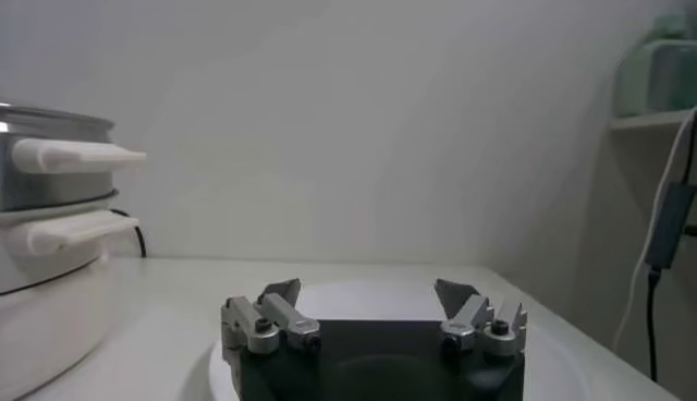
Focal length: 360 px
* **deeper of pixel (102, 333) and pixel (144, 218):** Pixel (144, 218)
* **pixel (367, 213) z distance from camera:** 65.7 cm
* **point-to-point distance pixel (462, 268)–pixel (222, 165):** 47.6 cm
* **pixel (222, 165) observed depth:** 62.7 cm
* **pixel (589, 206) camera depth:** 68.6 cm
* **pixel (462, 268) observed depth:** 66.8 cm
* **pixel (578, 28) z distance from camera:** 63.4 cm
